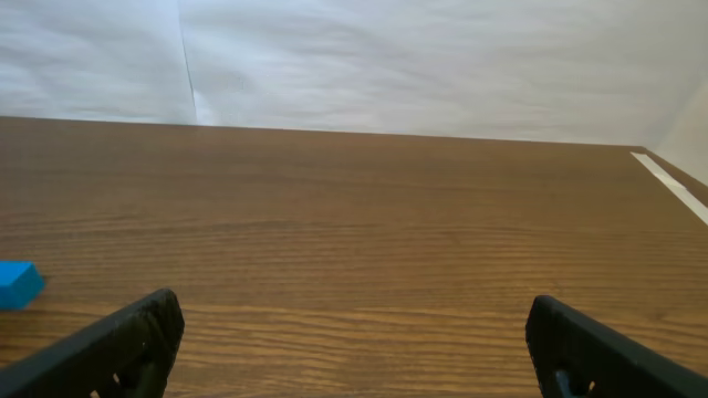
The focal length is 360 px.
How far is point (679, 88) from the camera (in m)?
0.59
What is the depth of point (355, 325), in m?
0.29
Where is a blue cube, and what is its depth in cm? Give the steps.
Location: (20, 280)
Edges: (22, 261), (22, 307)
Apparent span = 307 - 261 = 46 px
True span: about 3.7 cm
Depth = focal length * true span / apparent span = 360 * 3.7 / 46 = 29.0 cm
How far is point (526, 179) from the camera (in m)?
0.52
